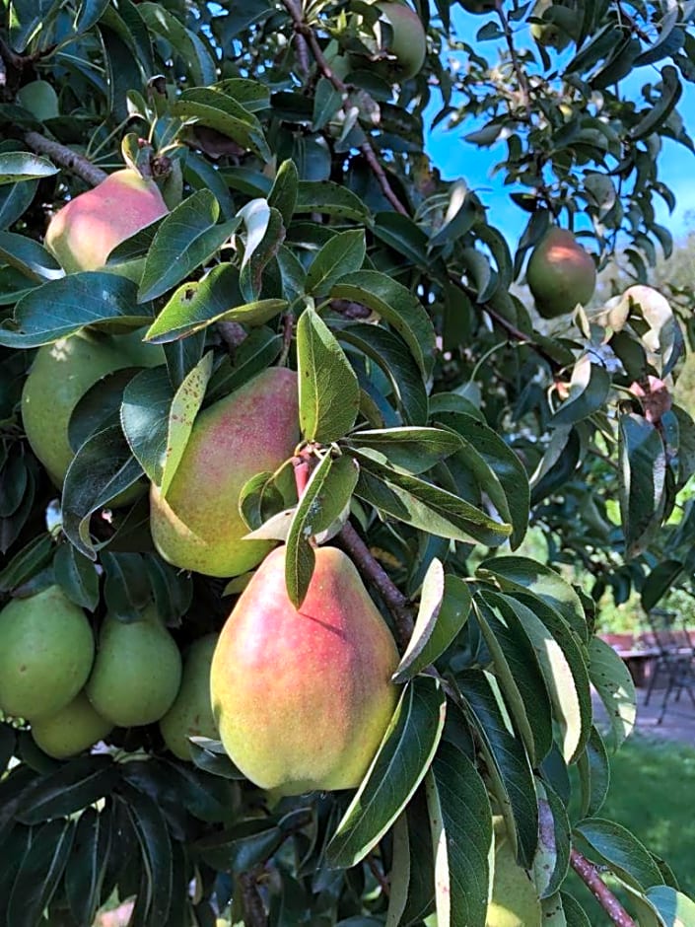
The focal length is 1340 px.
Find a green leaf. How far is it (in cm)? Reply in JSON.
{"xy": [391, 773], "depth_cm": 53.2}
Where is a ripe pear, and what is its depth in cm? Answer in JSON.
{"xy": [305, 679], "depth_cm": 53.1}
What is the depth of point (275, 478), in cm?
56.3
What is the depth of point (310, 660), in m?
0.534
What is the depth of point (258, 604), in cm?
54.9
